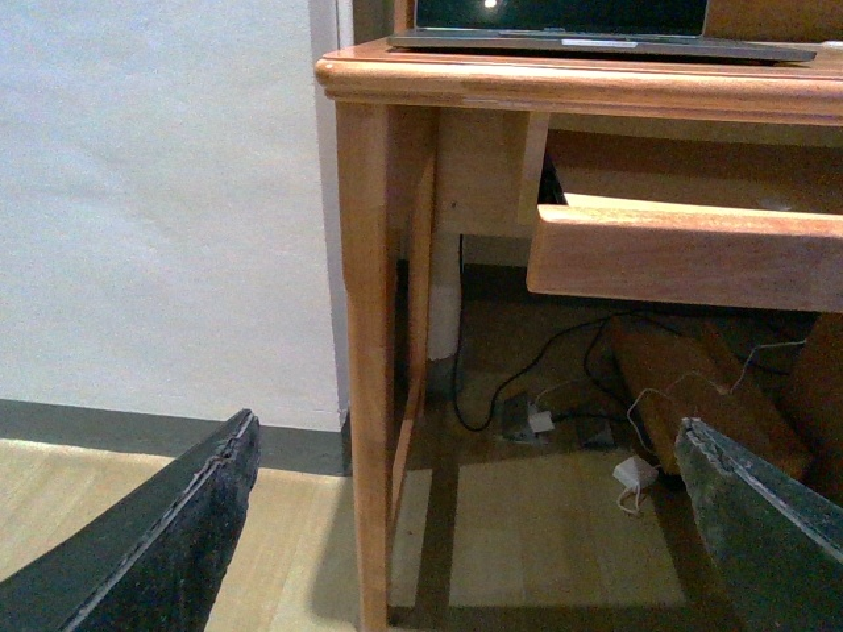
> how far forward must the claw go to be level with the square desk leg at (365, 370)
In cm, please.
30.8 cm
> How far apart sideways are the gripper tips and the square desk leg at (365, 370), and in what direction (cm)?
left by 5.8 cm
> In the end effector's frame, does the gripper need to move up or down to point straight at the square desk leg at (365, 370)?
down
